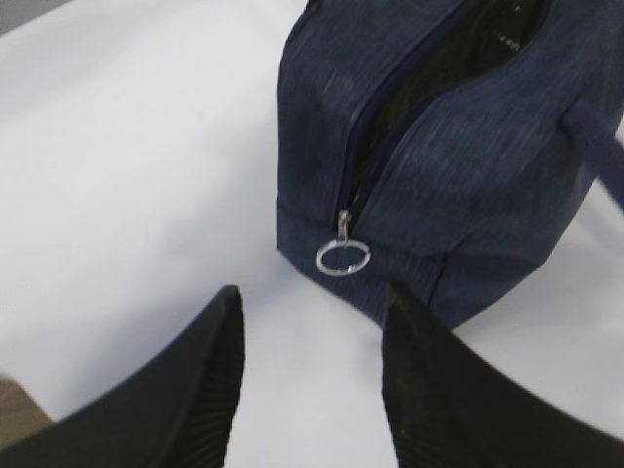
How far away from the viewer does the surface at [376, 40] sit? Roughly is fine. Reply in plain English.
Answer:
It's roughly 21 centimetres from the lens.
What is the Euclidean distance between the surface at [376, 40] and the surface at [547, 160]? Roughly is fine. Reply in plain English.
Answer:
Estimated: 9 centimetres.
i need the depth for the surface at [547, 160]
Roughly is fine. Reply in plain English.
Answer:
Close to 19 centimetres.
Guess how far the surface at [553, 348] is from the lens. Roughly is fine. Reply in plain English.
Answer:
Maybe 29 centimetres.
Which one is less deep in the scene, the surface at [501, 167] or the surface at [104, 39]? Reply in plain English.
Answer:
The surface at [501, 167] is closer to the camera.
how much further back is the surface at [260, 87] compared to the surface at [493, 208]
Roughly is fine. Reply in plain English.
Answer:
Around 31 centimetres, I think.
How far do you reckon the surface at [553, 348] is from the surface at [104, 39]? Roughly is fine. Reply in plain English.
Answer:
roughly 61 centimetres
